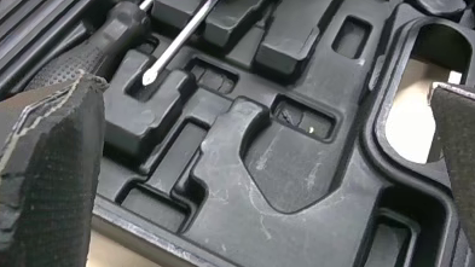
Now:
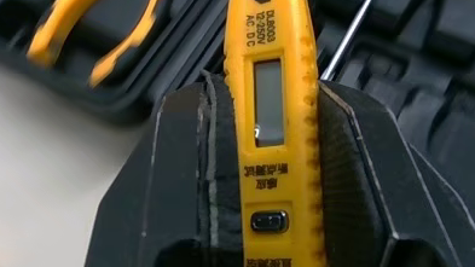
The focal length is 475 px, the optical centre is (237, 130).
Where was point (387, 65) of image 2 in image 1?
[220, 81]
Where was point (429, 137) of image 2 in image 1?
[246, 143]
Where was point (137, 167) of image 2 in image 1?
on the gripper
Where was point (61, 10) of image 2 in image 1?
out of view
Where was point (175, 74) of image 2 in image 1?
out of view
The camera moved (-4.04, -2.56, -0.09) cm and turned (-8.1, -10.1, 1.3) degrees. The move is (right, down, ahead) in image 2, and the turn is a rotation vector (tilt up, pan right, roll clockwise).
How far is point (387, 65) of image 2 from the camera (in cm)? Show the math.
In image 1: (220, 81)
Lens distortion: small
With the camera's turn undone = (220, 81) rotated by (8.1, 10.1, -1.3) degrees = (303, 10)
Disparity in x = 303 − 387 = -84 px
Pixels from centre = 303 − 237 = 66 px
Depth = (focal length × move right − pixels from centre × move ahead) ÷ disparity = (475 × (-4.04) − 66 × (-0.09)) ÷ (-84) = (-1919 − (-5.94)) ÷ (-84) = -1913.06 ÷ (-84) = 22.8 cm
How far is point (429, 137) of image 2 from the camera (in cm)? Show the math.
In image 1: (246, 143)
Lens distortion: small
With the camera's turn undone = (246, 143) rotated by (8.1, 10.1, -1.3) degrees = (331, 74)
Disparity in x = 331 − 429 = -98 px
Pixels from centre = 331 − 237 = 94 px
Depth = (focal length × move right − pixels from centre × move ahead) ÷ disparity = (475 × (-4.04) − 94 × (-0.09)) ÷ (-98) = (-1919 − (-8.46)) ÷ (-98) = -1910.54 ÷ (-98) = 19.5 cm
